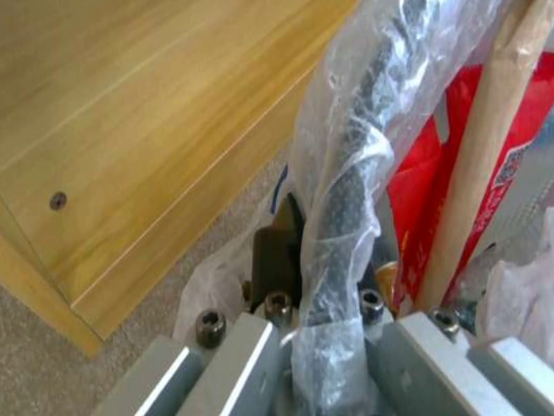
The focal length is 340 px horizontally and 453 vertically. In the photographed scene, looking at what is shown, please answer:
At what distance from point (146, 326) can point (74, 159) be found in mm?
139

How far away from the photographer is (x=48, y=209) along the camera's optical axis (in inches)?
10.93

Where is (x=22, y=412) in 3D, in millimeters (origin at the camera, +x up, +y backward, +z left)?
(-139, -294, 231)

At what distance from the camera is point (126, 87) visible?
1.111 ft

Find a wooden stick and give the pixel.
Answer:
(485, 152)

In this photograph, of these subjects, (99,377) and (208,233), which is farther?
(208,233)

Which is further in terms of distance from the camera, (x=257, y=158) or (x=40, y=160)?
(x=257, y=158)

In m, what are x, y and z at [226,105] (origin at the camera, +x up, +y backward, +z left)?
(0.079, -0.350, 0.052)

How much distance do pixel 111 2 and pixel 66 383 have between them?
1.007 feet

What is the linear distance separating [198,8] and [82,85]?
0.146 metres

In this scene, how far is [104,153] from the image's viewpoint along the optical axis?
306 millimetres

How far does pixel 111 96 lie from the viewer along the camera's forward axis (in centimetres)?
33.2

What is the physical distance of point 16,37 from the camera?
0.342 m

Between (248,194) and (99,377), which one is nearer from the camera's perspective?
(99,377)

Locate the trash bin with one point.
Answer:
(346,146)

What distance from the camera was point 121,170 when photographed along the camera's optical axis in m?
0.303

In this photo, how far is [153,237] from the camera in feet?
0.985

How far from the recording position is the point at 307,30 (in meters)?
0.411

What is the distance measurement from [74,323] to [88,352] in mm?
57
